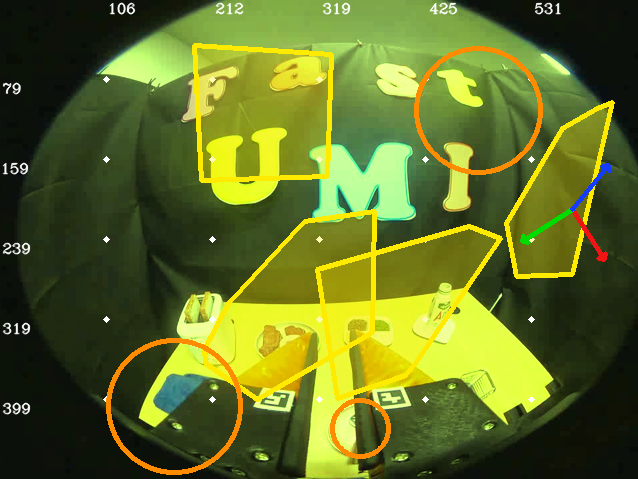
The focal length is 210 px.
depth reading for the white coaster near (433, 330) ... 0.563 metres.
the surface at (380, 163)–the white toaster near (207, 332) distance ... 0.755 metres.
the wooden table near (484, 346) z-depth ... 0.452 metres.
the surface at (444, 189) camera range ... 0.662 metres.
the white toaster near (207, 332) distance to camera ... 0.429 metres.
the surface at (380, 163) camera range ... 0.638 metres.
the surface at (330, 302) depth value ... 0.815 metres.
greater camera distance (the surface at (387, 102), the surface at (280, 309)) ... The surface at (280, 309).
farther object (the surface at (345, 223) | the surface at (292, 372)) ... The surface at (345, 223).
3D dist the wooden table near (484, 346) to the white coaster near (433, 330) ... 0.208 metres.
